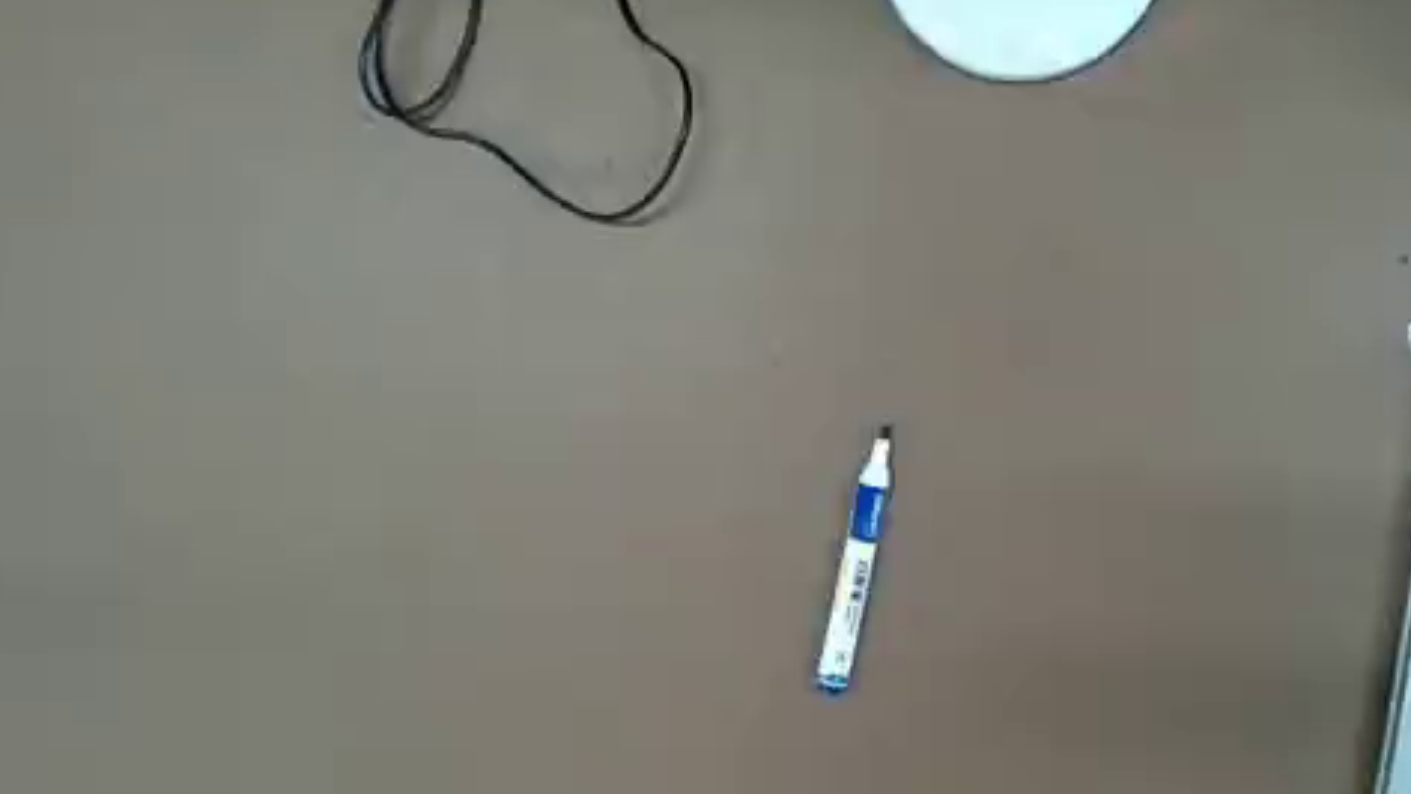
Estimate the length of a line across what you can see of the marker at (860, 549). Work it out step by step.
True span: about 13.6 cm
Opposite edges: (830, 693), (886, 428)
Span in the image = sqrt((886 - 830)^2 + (693 - 428)^2) = 271 px
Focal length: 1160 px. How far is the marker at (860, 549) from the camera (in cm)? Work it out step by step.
Depth = focal length * true span / span in the image = 1160 * 13.6 / 271 = 58.2 cm
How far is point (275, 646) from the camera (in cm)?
60.4
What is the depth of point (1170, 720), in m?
0.592
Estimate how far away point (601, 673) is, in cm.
59.9
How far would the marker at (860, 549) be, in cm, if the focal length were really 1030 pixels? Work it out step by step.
Depth = focal length * true span / span in the image = 1030 * 13.6 / 271 = 51.7 cm
